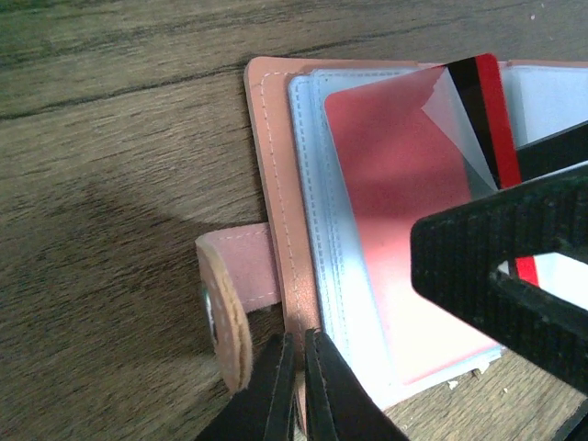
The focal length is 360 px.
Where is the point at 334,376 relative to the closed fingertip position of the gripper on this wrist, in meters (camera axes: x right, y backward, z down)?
(0.006, 0.027, -0.006)

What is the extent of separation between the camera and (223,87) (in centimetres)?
9.0

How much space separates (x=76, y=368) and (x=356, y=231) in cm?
7.3

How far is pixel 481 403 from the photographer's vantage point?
0.134 m

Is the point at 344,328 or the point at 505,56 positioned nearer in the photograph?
the point at 344,328

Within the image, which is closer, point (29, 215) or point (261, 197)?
point (29, 215)

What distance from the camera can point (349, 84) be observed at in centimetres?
9.4

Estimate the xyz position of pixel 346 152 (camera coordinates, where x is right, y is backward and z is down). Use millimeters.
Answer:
(13, -94, -19)

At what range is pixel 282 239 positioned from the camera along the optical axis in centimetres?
9.2

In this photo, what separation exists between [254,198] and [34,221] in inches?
1.88

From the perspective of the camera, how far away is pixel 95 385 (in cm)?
7.8

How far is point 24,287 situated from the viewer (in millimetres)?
72

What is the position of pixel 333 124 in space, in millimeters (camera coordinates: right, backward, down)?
(9, -93, -26)

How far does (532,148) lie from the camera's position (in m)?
0.104

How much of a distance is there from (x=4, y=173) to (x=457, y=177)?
4.26 inches

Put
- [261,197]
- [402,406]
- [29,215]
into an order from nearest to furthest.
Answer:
1. [29,215]
2. [261,197]
3. [402,406]

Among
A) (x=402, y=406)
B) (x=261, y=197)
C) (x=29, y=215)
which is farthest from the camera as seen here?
(x=402, y=406)

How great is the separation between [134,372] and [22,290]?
0.029 meters

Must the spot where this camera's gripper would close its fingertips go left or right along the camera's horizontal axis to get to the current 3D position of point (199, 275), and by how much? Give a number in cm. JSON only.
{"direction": "left", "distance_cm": 2.4}

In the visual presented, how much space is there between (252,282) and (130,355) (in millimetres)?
32

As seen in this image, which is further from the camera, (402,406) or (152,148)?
(402,406)

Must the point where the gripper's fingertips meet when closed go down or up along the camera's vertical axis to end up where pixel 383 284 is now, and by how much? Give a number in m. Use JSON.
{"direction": "up", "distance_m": 0.018}

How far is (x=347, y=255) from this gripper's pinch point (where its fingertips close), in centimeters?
2.9

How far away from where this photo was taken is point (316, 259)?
0.094 meters

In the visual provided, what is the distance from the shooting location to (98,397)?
0.078m

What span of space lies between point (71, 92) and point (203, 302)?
5.5 cm

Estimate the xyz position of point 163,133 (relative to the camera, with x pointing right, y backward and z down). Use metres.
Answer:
(-0.031, -0.084, -0.021)
